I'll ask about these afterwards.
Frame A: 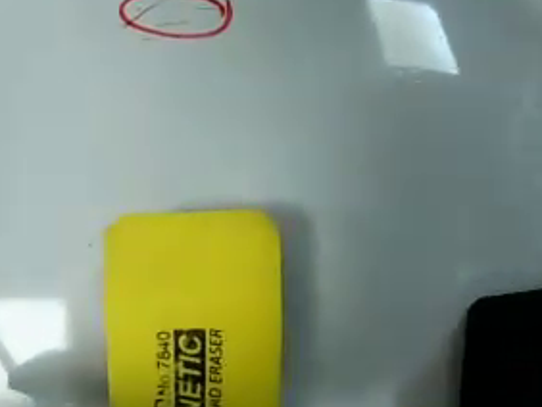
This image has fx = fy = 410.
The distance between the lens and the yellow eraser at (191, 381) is 3.9 inches.
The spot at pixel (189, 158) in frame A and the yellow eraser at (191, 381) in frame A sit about 3.0 inches from each other.
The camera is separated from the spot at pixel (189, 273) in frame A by 4.2 inches.
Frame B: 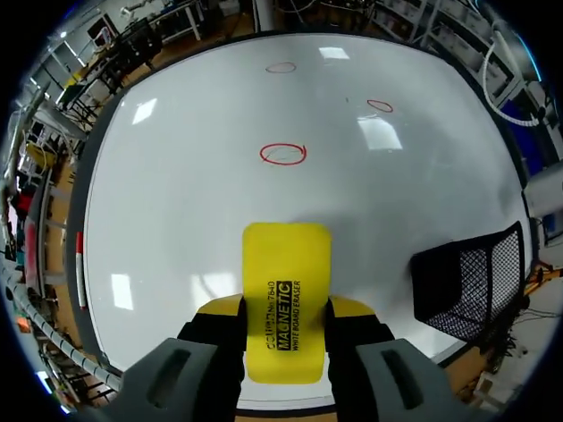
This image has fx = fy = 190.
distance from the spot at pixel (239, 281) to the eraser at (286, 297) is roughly 3.1 inches
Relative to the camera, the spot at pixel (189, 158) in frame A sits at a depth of 5.5 inches.
